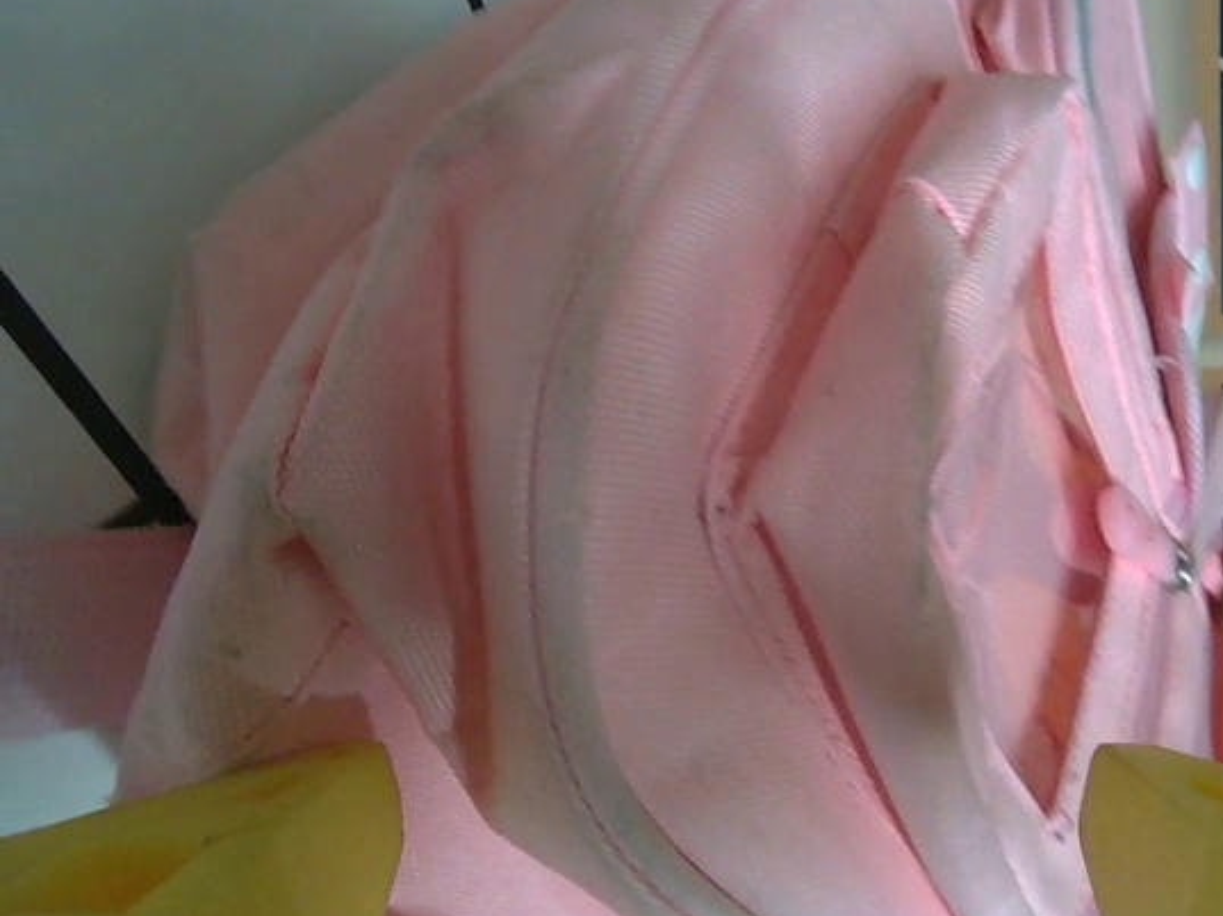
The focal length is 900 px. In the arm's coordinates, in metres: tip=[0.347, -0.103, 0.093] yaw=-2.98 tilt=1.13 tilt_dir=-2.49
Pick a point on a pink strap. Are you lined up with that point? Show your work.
Pink strap: at (83, 595)
Going straight down, the gripper lands at: (661, 770)
Offset right in the picture ≈ -0.022 m
Offset up in the picture ≈ 0.017 m
Picture right, in the arm's axes = (cos(yaw), sin(yaw)) = (cos(-2.98), sin(-2.98)) = (-0.987, -0.161)
Picture up, in the arm's axes = (-sin(yaw), cos(yaw)) = (0.161, -0.987)
Move = offset right × picture right + offset up × picture up = -0.022 × (-0.987, -0.161) + 0.017 × (0.161, -0.987) = (0.024, -0.013) m
New position = tip + move = (0.347, -0.103) + (0.024, -0.013) = (0.371, -0.116) m
Length of the move = √(0.024² + (-0.013)²) = 0.027 m
Lined up (within 0.02 m)? 0.027 ≥ 0.02, so no
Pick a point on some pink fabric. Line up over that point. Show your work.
Pink fabric: at (554, 470)
Going straight down, the gripper lands at: (661, 770)
Offset right in the picture ≈ -0.010 m
Offset up in the picture ≈ 0.033 m
Picture right, in the arm's axes = (cos(yaw), sin(yaw)) = (cos(-2.98), sin(-2.98)) = (-0.987, -0.161)
Picture up, in the arm's axes = (-sin(yaw), cos(yaw)) = (0.161, -0.987)
Move = offset right × picture right + offset up × picture up = -0.010 × (-0.987, -0.161) + 0.033 × (0.161, -0.987) = (0.015, -0.031) m
New position = tip + move = (0.347, -0.103) + (0.015, -0.031) = (0.362, -0.134) m
Length of the move = √(0.015² + (-0.031)²) = 0.034 m
Lined up already (within 0.02 m)? 0.034 ≥ 0.02, so no
